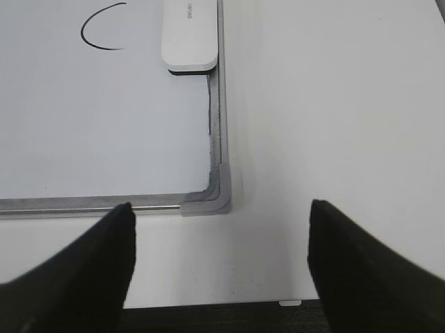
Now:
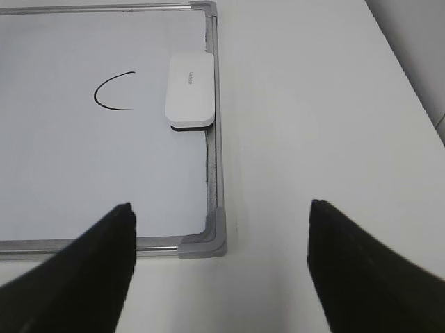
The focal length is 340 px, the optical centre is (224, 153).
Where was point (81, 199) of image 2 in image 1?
[74, 153]
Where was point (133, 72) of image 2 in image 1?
[124, 3]
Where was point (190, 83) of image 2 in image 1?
[189, 17]
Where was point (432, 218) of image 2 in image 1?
out of view
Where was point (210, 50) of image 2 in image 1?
out of view
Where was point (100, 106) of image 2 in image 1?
[88, 45]
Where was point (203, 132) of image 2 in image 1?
[205, 77]
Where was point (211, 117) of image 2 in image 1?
[214, 59]
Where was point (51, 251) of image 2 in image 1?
[46, 211]
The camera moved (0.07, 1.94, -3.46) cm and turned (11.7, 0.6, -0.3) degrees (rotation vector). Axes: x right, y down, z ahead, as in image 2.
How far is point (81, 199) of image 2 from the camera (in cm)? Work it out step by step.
In image 1: (74, 153)
Lens distortion: small
With the camera's turn undone = (74, 153) rotated by (-11.7, -0.6, 0.3) degrees = (66, 223)
Disparity in y = 223 − 199 = 24 px
Pixels from centre = 223 − 153 = 70 px
Depth = (focal length × move down − pixels from centre × move ahead) / disparity = (340 × 1.94 − 70 × (-3.46)) / 24 = (659.6 − (-242.2)) / 24 = 901.8 / 24 = 37.6 cm
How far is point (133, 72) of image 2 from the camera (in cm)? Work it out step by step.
In image 1: (124, 3)
Lens distortion: small
With the camera's turn undone = (124, 3) rotated by (-11.7, -0.6, 0.3) degrees = (127, 79)
Disparity in y = 79 − 72 = 7 px, too small to triangulate
Depth ≈ 49.6 cm
